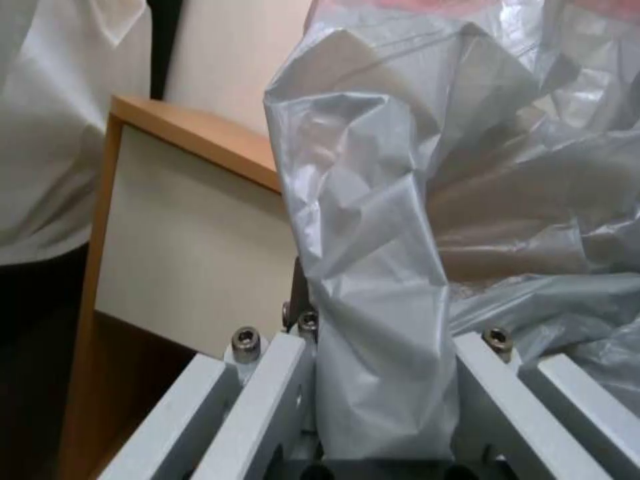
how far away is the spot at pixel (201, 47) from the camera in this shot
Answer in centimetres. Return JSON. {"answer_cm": 58.8}
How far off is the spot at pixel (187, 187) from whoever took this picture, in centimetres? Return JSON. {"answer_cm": 30.9}
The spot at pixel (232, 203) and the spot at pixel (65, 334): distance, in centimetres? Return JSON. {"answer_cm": 24.9}
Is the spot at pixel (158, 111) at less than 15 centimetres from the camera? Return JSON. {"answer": false}
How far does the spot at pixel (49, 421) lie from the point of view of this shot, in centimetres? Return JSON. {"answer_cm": 38.4}
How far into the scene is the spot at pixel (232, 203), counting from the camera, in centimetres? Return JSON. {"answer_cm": 31.2}
